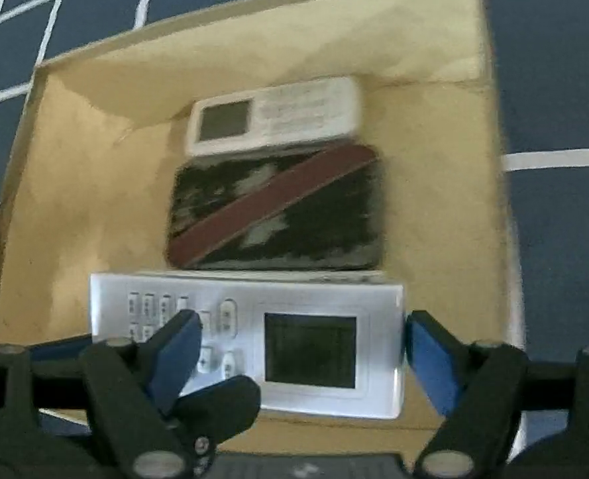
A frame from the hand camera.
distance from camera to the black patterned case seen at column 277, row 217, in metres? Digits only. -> 0.31
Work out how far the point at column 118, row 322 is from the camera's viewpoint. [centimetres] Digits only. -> 17
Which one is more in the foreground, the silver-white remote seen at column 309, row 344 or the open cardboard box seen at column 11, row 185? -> silver-white remote
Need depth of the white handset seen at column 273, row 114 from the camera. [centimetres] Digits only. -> 33
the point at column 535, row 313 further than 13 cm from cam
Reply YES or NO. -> YES
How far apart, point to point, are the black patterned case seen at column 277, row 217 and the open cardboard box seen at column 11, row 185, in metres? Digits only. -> 0.19
